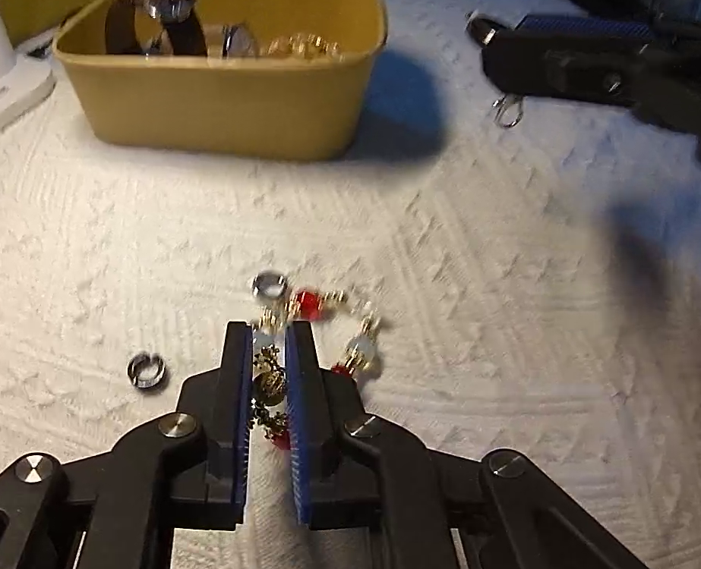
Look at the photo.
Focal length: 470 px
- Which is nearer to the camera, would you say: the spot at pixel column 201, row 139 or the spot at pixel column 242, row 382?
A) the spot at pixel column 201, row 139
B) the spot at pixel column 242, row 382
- B) the spot at pixel column 242, row 382
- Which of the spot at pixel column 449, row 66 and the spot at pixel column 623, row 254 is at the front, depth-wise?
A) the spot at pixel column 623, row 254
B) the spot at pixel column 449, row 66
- A) the spot at pixel column 623, row 254
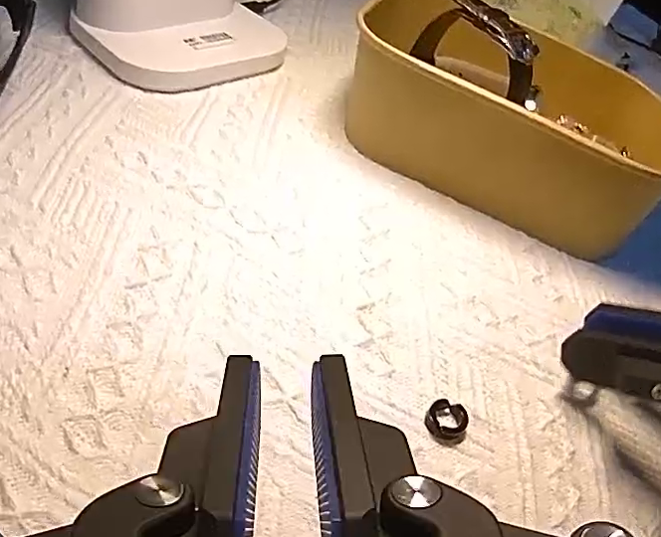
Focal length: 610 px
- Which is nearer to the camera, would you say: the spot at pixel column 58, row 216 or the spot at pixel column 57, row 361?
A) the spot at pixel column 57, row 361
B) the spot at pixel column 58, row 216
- A) the spot at pixel column 57, row 361
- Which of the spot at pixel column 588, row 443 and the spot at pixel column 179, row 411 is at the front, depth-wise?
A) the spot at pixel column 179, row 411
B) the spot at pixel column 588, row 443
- A) the spot at pixel column 179, row 411
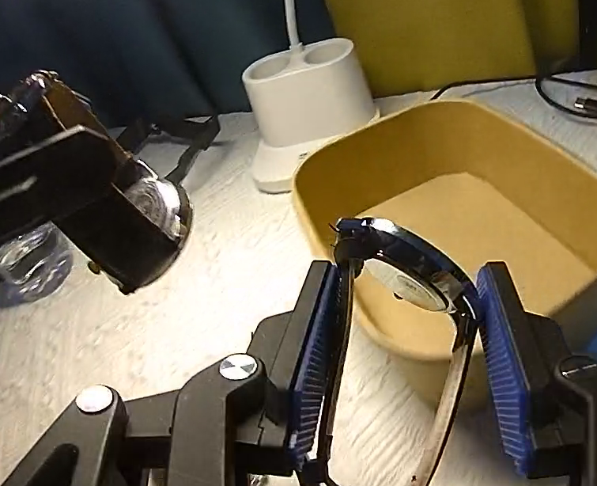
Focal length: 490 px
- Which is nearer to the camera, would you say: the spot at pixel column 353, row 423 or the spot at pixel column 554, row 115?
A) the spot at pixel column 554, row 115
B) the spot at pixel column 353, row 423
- B) the spot at pixel column 353, row 423
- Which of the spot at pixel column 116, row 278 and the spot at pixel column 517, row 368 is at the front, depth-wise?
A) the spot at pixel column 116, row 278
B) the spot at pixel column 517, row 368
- B) the spot at pixel column 517, row 368
